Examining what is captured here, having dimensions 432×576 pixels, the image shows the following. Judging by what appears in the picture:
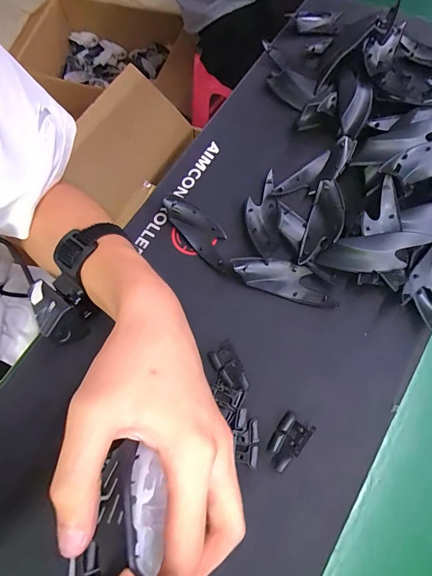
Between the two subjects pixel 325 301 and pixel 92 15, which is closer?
pixel 325 301

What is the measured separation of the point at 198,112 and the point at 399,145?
795 millimetres

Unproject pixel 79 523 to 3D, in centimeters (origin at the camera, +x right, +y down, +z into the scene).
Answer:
(-5.9, 10.2, 14.8)

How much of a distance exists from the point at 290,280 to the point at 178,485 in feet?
0.696

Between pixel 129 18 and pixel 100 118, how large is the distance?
0.747 meters

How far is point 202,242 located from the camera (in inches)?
13.63

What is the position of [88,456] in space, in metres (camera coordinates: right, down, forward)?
(-0.057, 0.076, 0.155)

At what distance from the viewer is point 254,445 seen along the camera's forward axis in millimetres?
275

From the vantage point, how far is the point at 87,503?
5.94 inches

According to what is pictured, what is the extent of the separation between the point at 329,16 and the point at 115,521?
56.8 cm

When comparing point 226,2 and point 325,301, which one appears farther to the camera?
point 226,2

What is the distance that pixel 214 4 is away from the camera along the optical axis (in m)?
0.621

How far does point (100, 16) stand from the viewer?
4.306 ft

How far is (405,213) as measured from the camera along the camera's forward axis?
318 millimetres

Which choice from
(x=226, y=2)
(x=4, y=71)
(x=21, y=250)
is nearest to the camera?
(x=4, y=71)

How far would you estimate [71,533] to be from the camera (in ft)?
0.484

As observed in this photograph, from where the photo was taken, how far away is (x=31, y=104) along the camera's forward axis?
11.46 inches

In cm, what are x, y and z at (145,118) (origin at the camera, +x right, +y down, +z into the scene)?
(-16.4, -39.4, 79.9)

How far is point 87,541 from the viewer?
0.150 meters

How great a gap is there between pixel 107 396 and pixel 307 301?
0.210 m

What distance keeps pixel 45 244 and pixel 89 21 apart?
142.9 centimetres

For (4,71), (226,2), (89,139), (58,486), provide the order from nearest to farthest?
1. (58,486)
2. (4,71)
3. (226,2)
4. (89,139)
